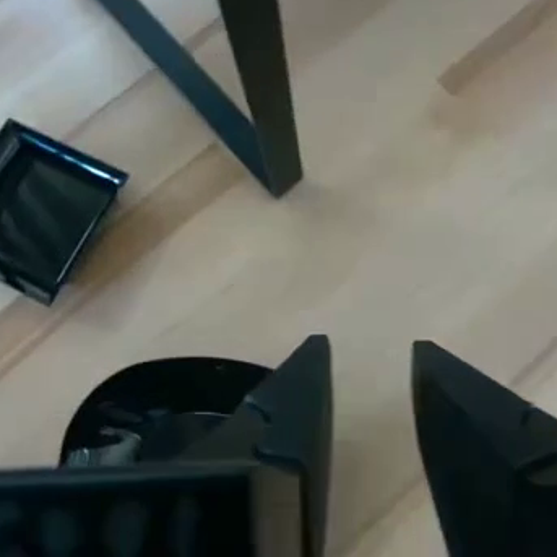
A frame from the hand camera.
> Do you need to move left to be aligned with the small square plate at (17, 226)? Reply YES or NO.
YES
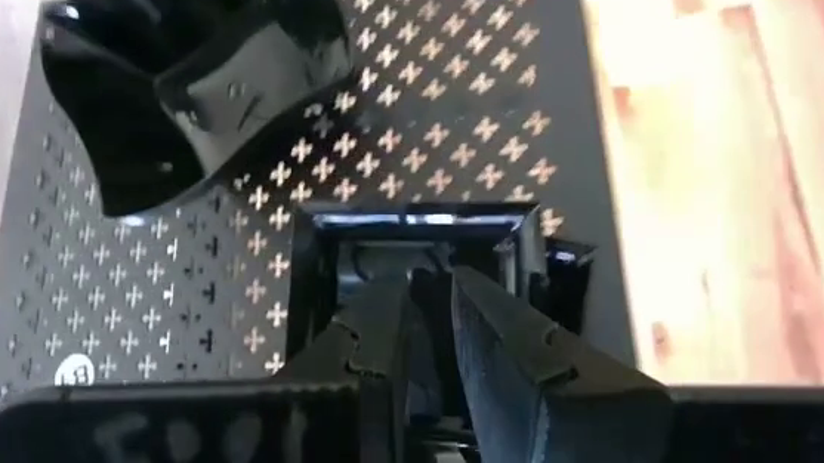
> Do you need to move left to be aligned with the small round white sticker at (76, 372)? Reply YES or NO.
YES
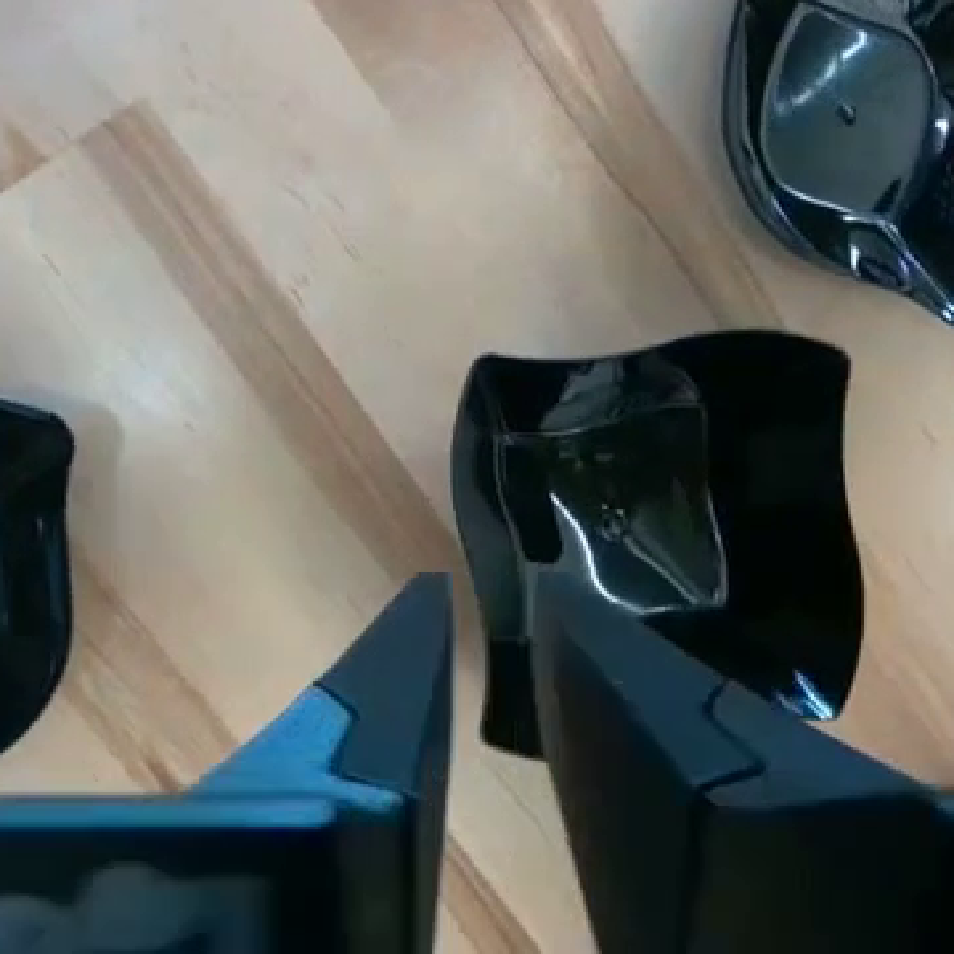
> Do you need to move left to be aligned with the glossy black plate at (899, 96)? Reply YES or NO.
NO
